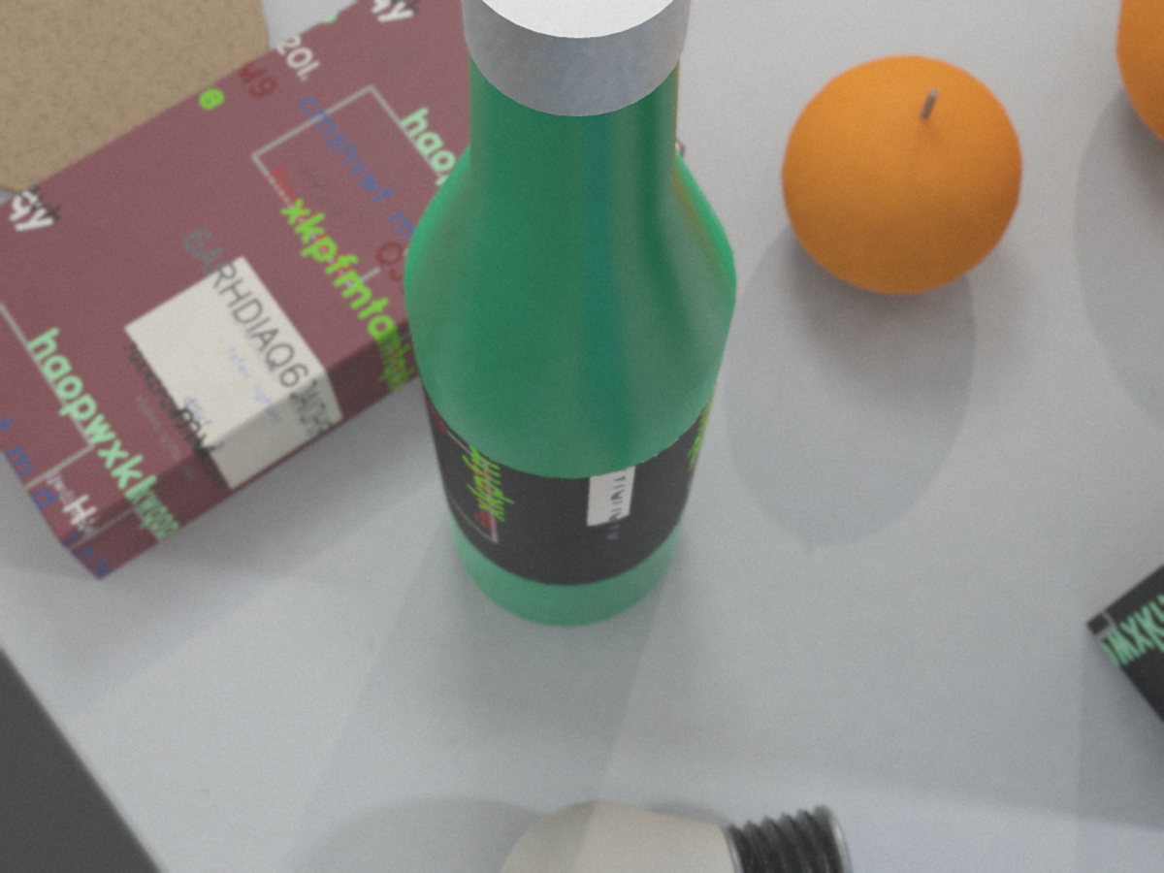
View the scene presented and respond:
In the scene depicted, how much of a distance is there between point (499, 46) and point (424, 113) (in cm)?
22.1

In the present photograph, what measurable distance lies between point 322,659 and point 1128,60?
0.270 meters

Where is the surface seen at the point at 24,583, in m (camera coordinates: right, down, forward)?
(-0.144, 0.038, 0.395)

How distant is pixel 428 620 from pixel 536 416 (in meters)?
0.145

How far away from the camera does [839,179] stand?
386mm

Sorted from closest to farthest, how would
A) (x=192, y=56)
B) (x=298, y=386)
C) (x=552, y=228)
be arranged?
(x=552, y=228), (x=298, y=386), (x=192, y=56)

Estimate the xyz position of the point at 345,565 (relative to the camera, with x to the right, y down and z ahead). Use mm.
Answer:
(-61, 33, 398)

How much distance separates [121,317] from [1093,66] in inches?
11.41

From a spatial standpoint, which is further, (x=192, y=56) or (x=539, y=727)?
(x=192, y=56)

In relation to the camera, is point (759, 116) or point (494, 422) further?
point (759, 116)

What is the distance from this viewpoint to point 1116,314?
428 mm

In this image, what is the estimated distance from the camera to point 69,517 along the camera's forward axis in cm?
36.5

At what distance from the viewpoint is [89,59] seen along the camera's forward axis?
17.64 inches

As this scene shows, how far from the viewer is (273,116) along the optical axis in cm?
40.5

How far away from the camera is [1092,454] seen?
41.3 cm

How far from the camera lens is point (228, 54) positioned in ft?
1.474

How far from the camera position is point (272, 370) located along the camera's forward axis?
0.379 m
